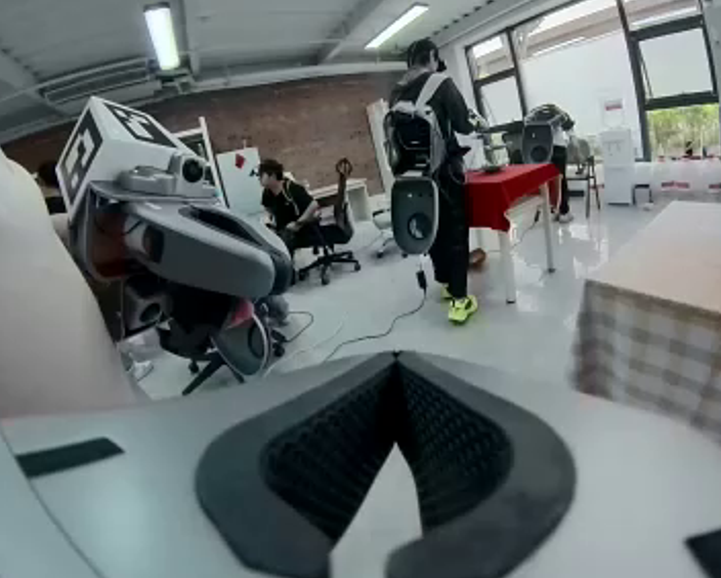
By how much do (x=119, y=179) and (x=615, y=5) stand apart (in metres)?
4.560

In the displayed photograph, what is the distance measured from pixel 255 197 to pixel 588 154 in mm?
4003

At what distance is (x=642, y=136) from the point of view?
2.380m

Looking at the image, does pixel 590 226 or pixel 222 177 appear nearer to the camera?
pixel 590 226

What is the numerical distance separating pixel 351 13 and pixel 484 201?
3117mm

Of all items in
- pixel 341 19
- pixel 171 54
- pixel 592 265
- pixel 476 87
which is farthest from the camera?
pixel 476 87

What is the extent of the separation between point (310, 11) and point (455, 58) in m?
2.555

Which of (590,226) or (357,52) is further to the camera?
(357,52)

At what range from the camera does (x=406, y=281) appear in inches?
101.89

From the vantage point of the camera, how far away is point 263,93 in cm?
382.5

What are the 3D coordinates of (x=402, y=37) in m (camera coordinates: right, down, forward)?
(0.563, -3.851, 3.757)

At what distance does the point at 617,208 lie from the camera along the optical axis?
256.0 cm

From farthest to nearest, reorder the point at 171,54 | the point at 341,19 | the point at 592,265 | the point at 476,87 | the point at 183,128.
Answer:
1. the point at 476,87
2. the point at 183,128
3. the point at 341,19
4. the point at 171,54
5. the point at 592,265

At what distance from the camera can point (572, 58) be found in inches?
102.48

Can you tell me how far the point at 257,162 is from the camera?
370.5 centimetres

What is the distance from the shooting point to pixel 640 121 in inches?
91.74

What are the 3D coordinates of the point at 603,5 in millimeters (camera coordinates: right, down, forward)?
(2788, -3132, 1919)

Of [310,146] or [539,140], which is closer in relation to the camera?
[539,140]

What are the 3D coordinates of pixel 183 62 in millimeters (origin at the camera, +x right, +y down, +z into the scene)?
(-2291, -2578, 2923)

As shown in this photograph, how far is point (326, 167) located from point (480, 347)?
380.6 centimetres

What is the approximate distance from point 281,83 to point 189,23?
6.458ft

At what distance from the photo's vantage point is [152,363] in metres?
2.307

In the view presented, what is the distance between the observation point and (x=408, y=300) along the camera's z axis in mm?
2311
